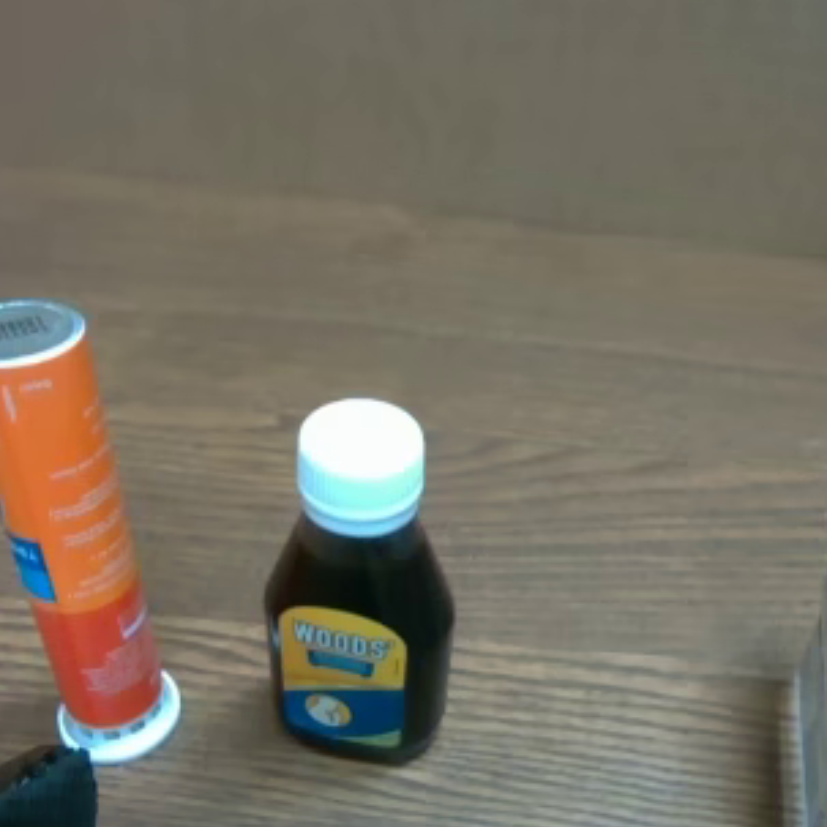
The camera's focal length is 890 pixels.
### If I'm looking through this camera, how far away is the white cap near [358, 432]? Tell me briefly.
About 8.2 inches from the camera.

### How wide should I open the fingers to get around the white cap near [358, 432]? Tell me briefly.
Approximately 1.1 inches.

